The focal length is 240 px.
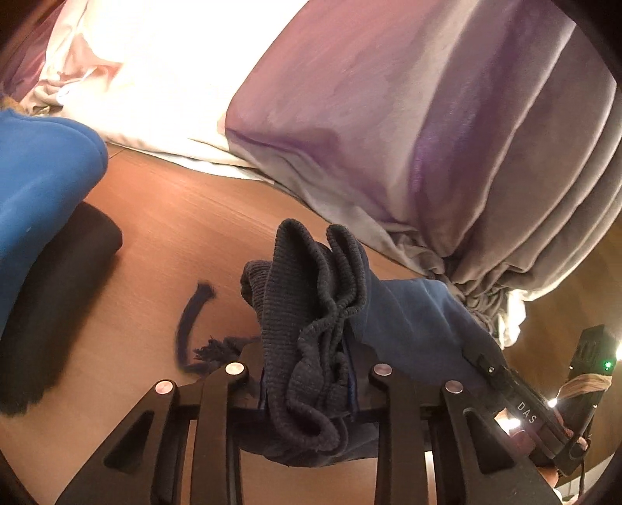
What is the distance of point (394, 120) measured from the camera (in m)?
0.258

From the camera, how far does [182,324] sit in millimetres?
180

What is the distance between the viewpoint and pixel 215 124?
0.319 metres

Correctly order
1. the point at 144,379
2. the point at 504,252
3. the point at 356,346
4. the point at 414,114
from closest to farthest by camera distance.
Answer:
the point at 356,346, the point at 144,379, the point at 414,114, the point at 504,252

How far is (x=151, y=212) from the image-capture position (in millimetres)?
225

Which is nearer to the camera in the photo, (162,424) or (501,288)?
(162,424)

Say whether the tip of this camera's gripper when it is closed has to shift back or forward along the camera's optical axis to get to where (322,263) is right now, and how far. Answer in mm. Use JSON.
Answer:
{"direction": "back", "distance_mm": 30}

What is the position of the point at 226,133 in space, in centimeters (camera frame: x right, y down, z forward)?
(-13.3, -20.7, 32.9)

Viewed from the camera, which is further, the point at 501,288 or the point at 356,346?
the point at 501,288

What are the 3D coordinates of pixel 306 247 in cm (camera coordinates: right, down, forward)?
(-0.1, -0.6, 10.2)

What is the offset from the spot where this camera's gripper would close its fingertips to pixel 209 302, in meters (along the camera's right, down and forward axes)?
(-0.093, 0.003, 0.077)

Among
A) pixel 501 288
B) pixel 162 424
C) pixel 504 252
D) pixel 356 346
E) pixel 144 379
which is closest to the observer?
pixel 162 424

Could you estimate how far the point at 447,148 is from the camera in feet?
1.074

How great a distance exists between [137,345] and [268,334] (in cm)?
13.9

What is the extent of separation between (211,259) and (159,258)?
57mm

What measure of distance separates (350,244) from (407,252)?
41.4cm

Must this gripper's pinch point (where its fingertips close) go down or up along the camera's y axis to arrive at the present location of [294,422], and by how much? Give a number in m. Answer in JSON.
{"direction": "down", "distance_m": 0.019}

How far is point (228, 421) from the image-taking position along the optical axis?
54 millimetres

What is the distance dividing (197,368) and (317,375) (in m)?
0.133

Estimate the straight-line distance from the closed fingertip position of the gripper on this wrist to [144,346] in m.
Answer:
0.134

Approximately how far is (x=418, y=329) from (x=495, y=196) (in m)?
0.352

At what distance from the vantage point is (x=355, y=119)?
10.51 inches

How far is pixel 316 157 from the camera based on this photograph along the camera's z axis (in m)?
0.352

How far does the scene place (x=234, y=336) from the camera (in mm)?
201

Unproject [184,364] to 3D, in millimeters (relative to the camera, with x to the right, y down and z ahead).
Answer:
(-100, 82, 160)

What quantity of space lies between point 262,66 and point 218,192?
8.10 inches

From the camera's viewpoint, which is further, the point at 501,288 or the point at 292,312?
the point at 501,288
